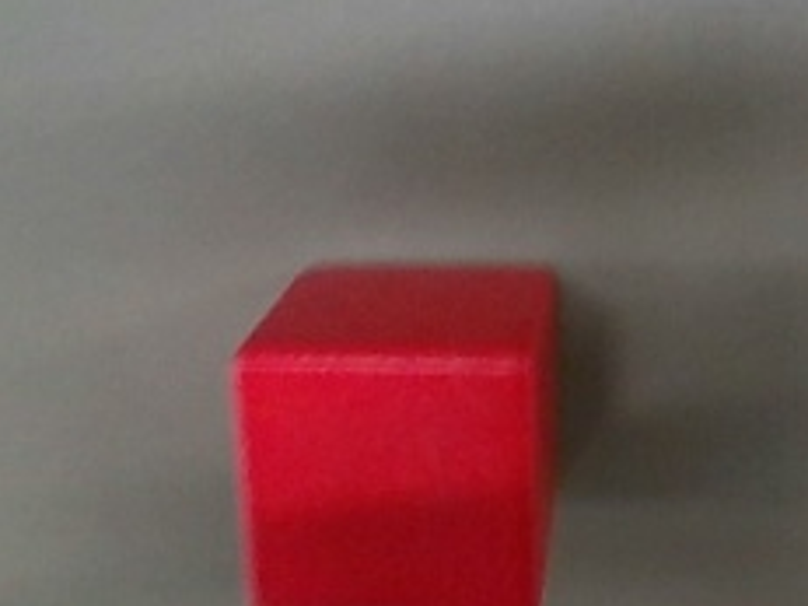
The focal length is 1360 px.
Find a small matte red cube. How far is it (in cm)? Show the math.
Location: (390, 383)
Edges: (239, 443), (550, 443)
Span in the image = 550 - 239 = 311 px
Real span ≈ 4.7 cm
Depth = focal length * real span / span in the image = 1360 * 4.7 / 311 = 20.6 cm
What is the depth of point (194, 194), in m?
0.257
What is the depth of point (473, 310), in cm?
22.9
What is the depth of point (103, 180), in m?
0.257
